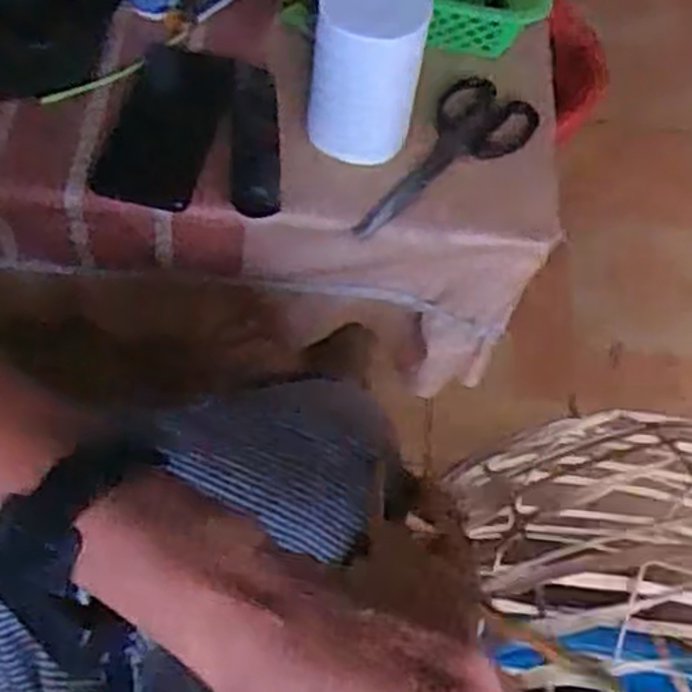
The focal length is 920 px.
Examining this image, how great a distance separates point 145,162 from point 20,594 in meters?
0.394

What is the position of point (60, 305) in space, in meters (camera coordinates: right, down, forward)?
(-0.251, -0.035, 0.803)

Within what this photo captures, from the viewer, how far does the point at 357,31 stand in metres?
0.616

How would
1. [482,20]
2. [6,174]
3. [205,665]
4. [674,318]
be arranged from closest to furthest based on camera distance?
[205,665] → [6,174] → [482,20] → [674,318]

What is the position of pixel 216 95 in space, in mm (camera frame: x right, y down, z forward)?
(-106, -204, 743)

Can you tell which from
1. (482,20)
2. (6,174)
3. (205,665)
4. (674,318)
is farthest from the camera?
(674,318)

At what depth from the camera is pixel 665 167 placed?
1321mm

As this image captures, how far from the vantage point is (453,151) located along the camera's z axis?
0.742 meters

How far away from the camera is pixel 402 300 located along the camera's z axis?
0.761 m

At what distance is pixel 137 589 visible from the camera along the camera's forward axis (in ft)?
1.162

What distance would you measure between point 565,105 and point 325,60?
18.25 inches

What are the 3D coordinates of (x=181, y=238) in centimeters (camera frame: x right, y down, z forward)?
(-12.7, -8.4, 71.1)

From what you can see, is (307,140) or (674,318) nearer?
(307,140)

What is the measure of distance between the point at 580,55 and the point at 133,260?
0.546 metres

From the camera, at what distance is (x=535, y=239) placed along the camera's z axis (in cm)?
70.0

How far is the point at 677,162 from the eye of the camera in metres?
1.326

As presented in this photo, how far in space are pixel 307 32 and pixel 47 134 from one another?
0.243 metres

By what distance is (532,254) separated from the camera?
0.708 metres

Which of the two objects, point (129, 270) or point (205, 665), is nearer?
point (205, 665)

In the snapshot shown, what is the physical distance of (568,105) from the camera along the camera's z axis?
102.9 cm

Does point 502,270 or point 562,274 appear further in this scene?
point 562,274

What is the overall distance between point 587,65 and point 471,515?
25.72 inches

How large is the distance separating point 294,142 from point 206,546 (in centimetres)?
46.0
